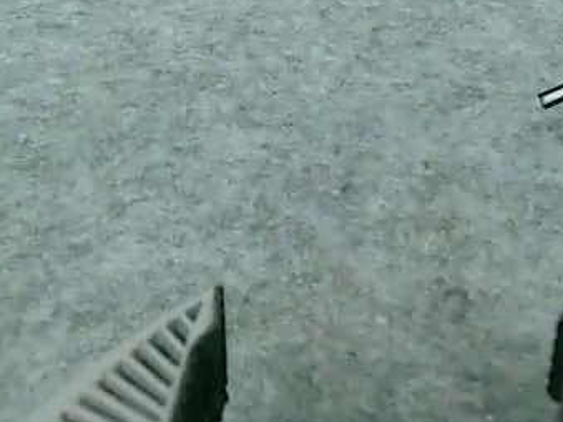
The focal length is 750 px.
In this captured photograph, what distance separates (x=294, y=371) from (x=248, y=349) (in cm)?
1.4

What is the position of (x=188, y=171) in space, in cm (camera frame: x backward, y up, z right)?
(-24.5, 1.3, -3.0)

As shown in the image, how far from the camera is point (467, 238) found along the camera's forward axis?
0.230 m

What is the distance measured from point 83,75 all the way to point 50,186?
0.056m

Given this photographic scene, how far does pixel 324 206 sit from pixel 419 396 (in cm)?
6.8

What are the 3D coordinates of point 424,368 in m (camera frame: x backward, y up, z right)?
(-0.200, -0.042, 0.038)

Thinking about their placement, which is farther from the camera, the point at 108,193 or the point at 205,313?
the point at 108,193

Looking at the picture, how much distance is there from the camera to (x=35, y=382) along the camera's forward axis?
195 mm

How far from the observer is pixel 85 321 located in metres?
0.207

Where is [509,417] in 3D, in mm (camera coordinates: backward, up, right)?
(-191, -52, 58)

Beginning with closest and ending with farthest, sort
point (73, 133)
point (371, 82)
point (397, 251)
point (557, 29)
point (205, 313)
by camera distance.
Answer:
point (205, 313) → point (397, 251) → point (73, 133) → point (371, 82) → point (557, 29)

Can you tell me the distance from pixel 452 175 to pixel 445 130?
22mm

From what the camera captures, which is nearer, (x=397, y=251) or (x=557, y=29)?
(x=397, y=251)

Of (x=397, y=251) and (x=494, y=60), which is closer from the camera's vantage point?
(x=397, y=251)

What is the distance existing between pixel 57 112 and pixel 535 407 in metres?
0.181

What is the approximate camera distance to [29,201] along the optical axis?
0.235 metres

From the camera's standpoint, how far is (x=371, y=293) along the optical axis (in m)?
0.215

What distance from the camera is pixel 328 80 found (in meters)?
0.278

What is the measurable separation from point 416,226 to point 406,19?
11.4cm

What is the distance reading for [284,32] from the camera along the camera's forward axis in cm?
29.8

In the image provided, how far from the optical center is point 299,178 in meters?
0.244

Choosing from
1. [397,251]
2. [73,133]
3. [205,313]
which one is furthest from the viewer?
[73,133]

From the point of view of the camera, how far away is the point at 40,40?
28.9cm
